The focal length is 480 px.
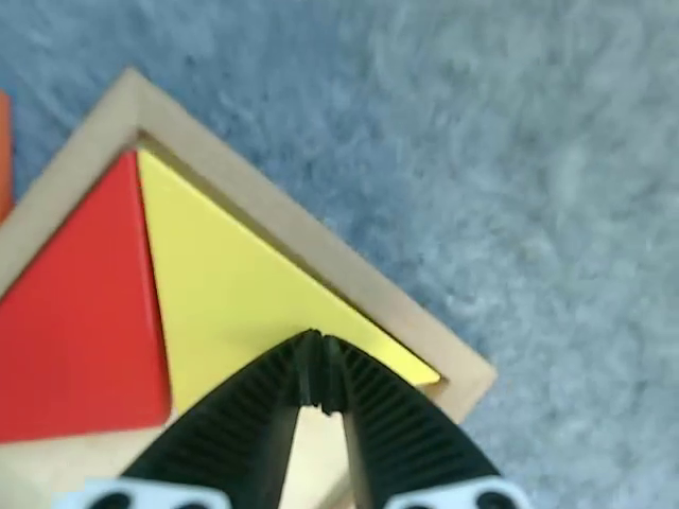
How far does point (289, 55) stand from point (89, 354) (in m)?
0.088

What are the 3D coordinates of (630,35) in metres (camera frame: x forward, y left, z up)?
(0.126, -0.074, 0.058)

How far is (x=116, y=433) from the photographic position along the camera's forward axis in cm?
12.5

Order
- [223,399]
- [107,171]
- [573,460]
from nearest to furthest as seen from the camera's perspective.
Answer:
1. [223,399]
2. [107,171]
3. [573,460]

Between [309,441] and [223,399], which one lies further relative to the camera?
[309,441]

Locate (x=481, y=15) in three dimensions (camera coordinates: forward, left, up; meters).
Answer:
(0.123, -0.033, 0.061)

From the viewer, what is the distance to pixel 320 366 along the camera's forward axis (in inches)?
4.38

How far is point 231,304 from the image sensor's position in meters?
0.118

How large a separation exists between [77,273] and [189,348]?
0.031 meters

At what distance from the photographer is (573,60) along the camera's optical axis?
0.126 metres

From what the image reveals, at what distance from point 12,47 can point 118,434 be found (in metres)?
0.100

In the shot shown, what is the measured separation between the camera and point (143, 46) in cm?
11.8

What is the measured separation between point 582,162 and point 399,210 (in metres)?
0.051

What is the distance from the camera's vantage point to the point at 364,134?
124 mm

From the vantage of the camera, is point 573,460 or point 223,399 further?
point 573,460

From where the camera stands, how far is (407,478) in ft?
0.264

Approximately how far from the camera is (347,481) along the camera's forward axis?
5.04 inches

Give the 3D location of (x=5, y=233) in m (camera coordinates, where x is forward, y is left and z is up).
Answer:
(0.112, 0.081, 0.005)

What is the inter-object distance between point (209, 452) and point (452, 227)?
8.0 cm

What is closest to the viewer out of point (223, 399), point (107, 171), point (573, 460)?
point (223, 399)

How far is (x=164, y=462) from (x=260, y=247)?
2.07 inches

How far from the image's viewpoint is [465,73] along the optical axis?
124 millimetres
